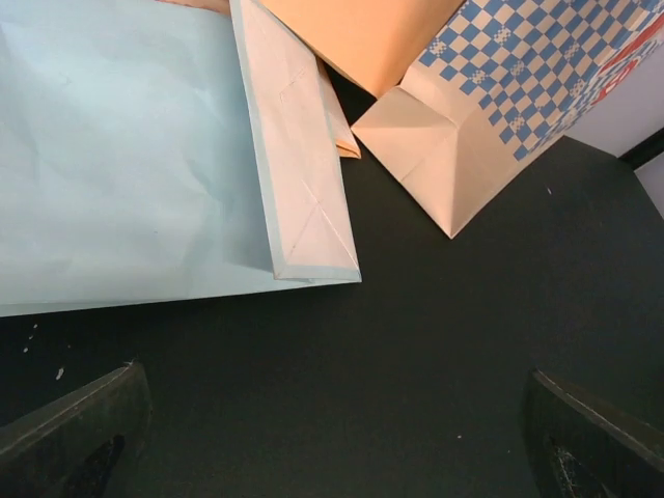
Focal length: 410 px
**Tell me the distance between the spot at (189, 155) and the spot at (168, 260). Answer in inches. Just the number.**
2.8

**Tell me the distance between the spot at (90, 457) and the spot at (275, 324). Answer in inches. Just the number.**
7.6

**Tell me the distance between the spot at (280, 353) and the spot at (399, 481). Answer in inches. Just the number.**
4.4

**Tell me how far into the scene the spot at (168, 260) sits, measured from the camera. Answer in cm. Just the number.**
23.1

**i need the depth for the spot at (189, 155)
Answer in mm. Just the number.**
258

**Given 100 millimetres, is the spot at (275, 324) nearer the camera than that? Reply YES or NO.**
NO

